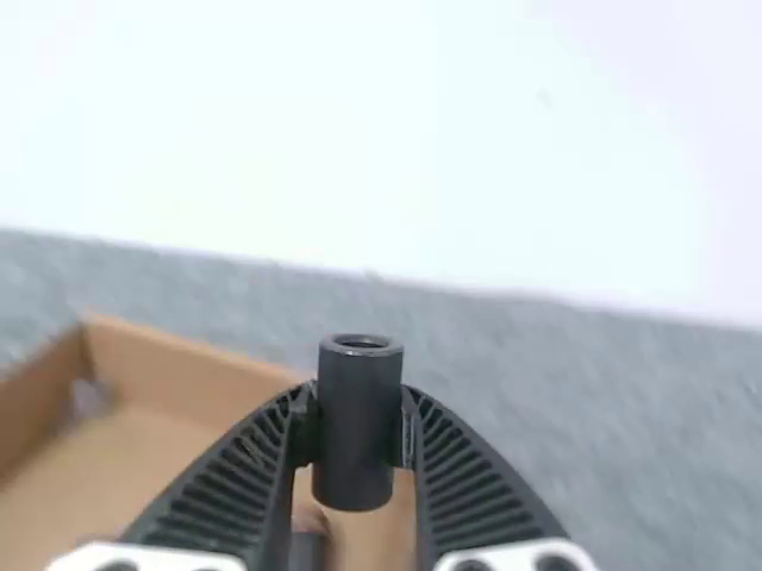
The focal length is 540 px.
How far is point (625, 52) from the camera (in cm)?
30.6
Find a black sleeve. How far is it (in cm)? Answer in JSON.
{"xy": [358, 430], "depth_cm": 11.3}
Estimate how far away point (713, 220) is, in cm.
35.5
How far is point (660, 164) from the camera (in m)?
0.340
